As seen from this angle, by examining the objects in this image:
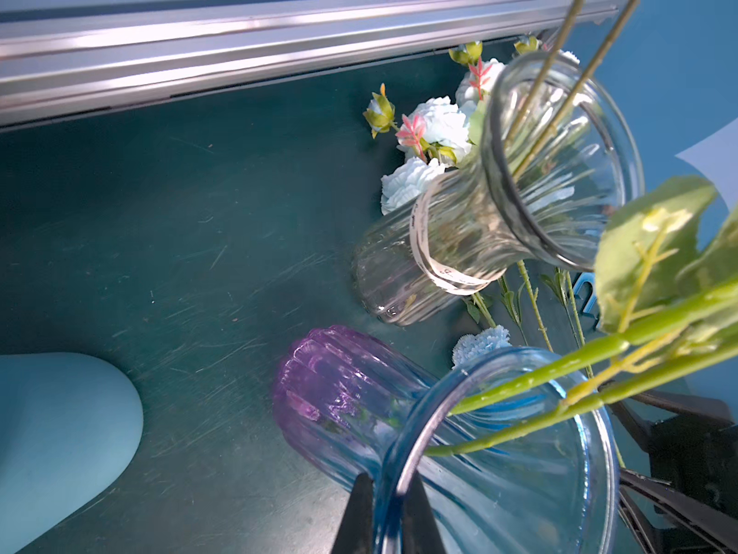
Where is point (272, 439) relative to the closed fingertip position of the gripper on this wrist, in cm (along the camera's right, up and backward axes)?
(-8.8, -7.6, -17.5)

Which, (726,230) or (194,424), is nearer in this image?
(726,230)

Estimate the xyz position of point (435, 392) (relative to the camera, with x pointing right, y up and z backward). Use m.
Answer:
(0.021, -0.035, -0.095)

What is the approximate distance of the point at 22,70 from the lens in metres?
0.20

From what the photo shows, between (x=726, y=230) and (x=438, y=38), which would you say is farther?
(x=438, y=38)

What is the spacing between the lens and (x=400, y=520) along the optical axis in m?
0.07

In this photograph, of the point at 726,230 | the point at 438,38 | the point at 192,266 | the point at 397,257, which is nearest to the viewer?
the point at 726,230

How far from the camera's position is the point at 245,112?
0.32 metres

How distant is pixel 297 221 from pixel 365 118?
0.14m

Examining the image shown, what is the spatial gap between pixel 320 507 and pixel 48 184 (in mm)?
329

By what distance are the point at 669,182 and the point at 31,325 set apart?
35.9cm

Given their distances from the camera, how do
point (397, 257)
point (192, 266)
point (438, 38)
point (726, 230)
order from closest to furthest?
1. point (726, 230)
2. point (397, 257)
3. point (192, 266)
4. point (438, 38)

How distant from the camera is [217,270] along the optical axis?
28.1 centimetres

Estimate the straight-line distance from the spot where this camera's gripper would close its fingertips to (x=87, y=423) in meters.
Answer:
0.19

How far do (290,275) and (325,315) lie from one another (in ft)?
0.16

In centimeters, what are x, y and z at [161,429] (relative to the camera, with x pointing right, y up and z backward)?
(-16.2, -11.2, -24.4)

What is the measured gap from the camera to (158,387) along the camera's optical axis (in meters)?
0.25

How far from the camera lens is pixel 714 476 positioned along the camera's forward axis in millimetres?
203

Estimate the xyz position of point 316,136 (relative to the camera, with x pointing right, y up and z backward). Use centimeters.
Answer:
(-5.5, 13.5, -33.7)

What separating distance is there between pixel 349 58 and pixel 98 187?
0.23 metres

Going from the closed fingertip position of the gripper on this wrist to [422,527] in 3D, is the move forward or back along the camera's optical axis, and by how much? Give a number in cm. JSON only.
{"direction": "back", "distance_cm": 2.7}

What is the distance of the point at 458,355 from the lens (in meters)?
0.34

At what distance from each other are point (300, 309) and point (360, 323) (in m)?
0.06

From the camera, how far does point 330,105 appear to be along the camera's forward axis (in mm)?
349

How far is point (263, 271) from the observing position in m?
0.29

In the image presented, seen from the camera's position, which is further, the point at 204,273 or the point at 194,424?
the point at 204,273

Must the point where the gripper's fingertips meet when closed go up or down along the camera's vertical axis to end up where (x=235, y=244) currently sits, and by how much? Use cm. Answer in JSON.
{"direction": "up", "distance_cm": 8.3}
